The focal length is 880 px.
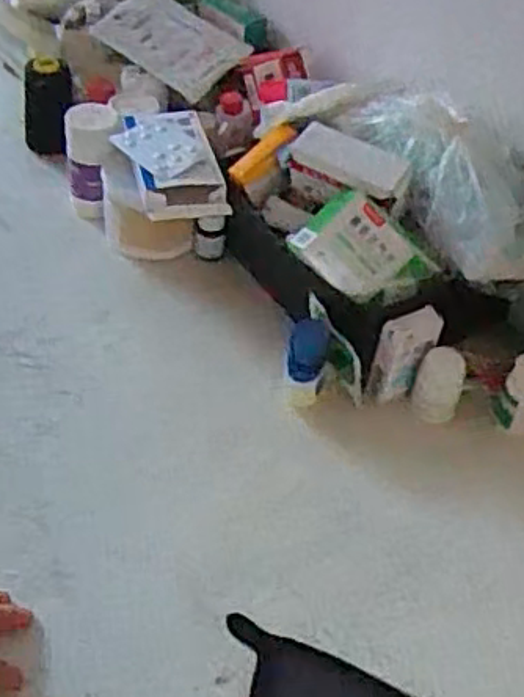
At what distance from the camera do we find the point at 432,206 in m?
0.702

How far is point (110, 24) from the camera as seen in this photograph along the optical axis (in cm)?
91.9

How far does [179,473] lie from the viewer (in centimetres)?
69.4

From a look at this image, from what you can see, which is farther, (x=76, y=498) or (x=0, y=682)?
(x=76, y=498)

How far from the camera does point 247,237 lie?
2.641 ft

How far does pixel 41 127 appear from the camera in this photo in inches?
38.40

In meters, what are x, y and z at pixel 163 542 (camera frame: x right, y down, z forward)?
(-0.071, 0.137, 0.651)

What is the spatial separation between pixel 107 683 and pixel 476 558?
0.270 meters

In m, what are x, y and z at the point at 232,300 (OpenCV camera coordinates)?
(-0.027, -0.045, 0.814)

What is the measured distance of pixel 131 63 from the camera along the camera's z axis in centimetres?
90.8

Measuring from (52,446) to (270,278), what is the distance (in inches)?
9.92

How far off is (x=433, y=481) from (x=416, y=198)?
0.221 metres

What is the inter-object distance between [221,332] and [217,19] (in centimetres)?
40.8

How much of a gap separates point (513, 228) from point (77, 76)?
1.675 ft

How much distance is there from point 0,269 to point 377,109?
0.391 meters

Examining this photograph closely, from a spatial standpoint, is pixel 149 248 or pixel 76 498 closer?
pixel 76 498

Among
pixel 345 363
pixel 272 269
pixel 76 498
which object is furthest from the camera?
pixel 272 269

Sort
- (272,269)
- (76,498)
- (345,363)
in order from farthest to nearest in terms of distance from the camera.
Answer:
(272,269) → (345,363) → (76,498)

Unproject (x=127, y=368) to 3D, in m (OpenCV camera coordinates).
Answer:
(-0.116, 0.016, 0.763)

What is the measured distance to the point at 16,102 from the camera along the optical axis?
3.534 ft

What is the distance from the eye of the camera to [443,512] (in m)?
0.682

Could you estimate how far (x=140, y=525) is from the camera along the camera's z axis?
0.660 meters

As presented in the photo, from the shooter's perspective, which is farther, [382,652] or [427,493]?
[427,493]
